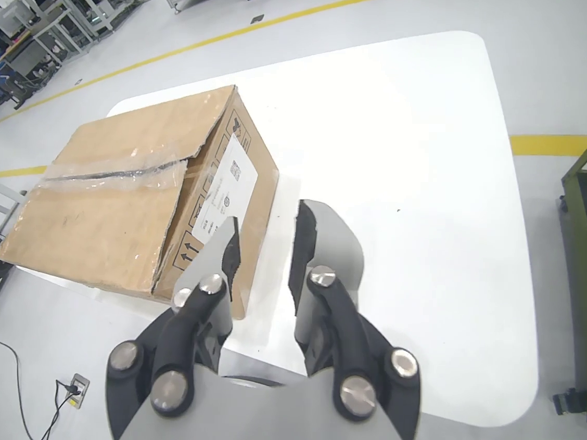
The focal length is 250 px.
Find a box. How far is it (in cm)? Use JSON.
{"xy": [141, 186], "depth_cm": 24.7}
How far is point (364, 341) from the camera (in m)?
0.069
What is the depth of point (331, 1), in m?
1.892
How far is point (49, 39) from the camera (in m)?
3.935
